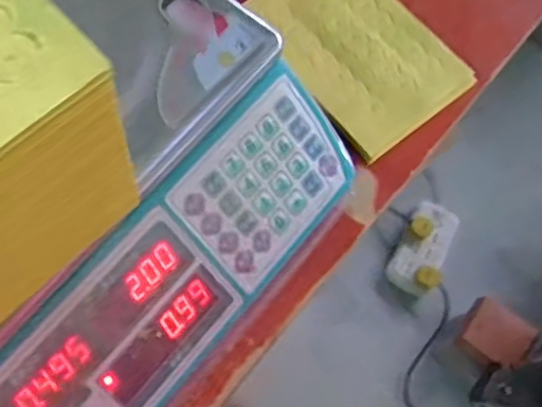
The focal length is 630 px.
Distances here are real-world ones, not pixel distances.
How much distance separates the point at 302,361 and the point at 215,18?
1106mm

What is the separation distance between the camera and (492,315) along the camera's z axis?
3.987ft

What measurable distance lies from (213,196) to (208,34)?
3.98 inches

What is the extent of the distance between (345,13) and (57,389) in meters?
0.354

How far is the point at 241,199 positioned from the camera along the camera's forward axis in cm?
40.2

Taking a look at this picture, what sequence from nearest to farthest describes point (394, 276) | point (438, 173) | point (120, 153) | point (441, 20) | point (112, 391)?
point (120, 153) → point (112, 391) → point (441, 20) → point (394, 276) → point (438, 173)

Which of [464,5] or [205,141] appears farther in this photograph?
[464,5]

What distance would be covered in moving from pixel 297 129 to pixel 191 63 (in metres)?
0.088

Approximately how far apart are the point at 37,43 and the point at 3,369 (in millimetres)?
187

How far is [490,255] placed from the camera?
1.615 metres

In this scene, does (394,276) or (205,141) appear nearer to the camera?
(205,141)

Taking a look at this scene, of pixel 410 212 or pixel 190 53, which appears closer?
pixel 190 53

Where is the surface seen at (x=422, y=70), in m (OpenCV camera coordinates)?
(0.117, -0.104, 0.504)

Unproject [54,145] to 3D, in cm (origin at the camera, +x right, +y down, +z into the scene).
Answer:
(-8.5, -2.3, 24.0)

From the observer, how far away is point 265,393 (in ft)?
4.638

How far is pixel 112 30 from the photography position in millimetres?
381

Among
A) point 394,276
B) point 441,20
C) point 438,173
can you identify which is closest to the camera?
point 441,20

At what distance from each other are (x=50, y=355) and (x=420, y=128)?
31.9cm

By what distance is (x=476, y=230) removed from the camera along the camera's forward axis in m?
1.607

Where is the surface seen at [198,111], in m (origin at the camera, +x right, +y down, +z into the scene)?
(-0.044, -0.055, 0.376)

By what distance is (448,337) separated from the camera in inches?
51.20

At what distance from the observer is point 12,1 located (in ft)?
0.765

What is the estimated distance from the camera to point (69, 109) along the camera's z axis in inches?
9.01
